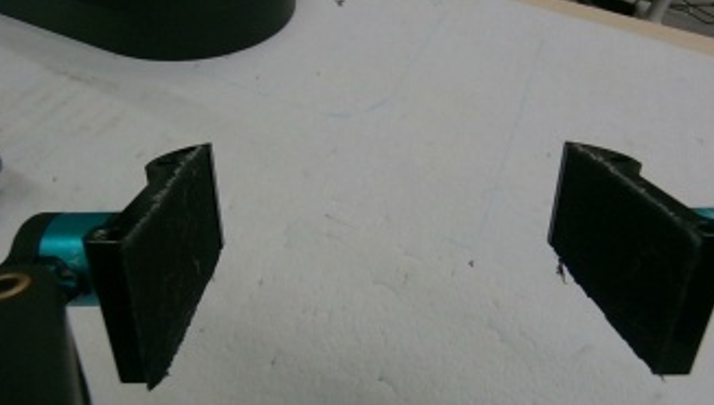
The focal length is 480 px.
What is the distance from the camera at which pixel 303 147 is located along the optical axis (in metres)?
0.24

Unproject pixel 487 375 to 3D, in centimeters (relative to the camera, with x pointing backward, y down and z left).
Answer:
(-16.7, 6.0, -4.5)

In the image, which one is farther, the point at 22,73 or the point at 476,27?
the point at 476,27

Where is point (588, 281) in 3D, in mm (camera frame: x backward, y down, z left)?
(-98, 16, -47)

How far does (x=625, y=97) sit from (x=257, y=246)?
0.786ft

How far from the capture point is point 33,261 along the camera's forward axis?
0.08 metres

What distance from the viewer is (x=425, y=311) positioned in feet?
0.60

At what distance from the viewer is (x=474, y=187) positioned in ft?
0.75

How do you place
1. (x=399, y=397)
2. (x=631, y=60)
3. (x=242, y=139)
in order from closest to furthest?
(x=399, y=397) → (x=242, y=139) → (x=631, y=60)

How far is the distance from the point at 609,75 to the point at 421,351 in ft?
0.77

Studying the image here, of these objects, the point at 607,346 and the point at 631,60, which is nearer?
the point at 607,346

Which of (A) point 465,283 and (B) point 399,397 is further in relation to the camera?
(A) point 465,283

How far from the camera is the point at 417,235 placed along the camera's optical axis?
0.21 m

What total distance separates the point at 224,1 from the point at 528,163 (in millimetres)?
232

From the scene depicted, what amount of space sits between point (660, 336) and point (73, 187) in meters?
0.22

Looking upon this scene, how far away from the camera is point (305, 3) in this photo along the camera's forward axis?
1.108ft

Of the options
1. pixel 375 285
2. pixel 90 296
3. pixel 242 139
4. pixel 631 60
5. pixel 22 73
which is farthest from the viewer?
pixel 631 60

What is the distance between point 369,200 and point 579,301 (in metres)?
0.10

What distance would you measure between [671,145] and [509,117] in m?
0.09

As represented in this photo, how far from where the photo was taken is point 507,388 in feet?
0.54

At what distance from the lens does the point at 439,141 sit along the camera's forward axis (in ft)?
0.82

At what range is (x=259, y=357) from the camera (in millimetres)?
165

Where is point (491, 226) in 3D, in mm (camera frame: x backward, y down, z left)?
(-213, 11, -60)
